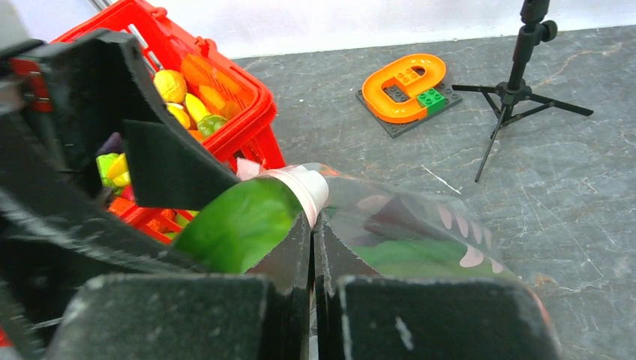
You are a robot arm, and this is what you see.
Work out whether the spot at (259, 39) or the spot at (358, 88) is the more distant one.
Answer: The spot at (259, 39).
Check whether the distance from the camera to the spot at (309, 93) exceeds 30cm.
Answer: Yes.
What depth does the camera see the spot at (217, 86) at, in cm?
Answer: About 41.8cm.
